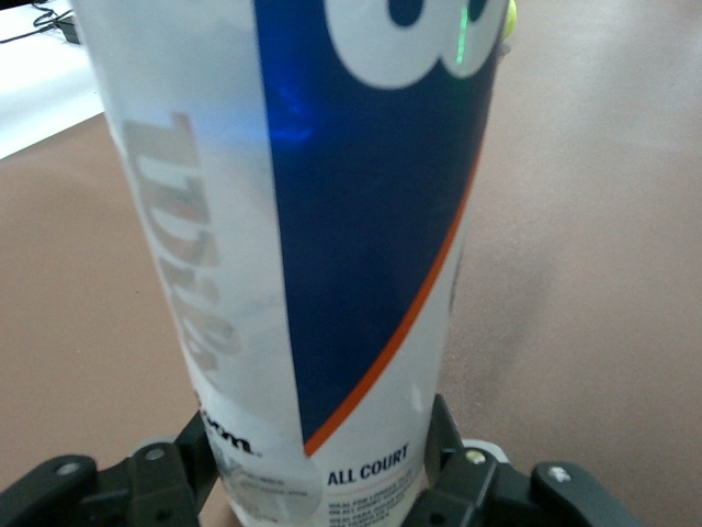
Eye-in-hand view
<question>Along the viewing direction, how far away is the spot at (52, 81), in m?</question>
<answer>approx. 0.533 m</answer>
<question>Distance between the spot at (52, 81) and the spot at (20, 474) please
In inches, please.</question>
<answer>approx. 21.0 in</answer>
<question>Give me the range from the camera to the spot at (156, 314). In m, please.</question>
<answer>approx. 0.245 m</answer>
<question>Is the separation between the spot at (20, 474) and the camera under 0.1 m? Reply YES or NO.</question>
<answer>NO</answer>
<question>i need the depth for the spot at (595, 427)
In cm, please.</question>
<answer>approx. 18.6 cm</answer>
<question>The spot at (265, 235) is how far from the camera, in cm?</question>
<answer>approx. 6.4 cm</answer>
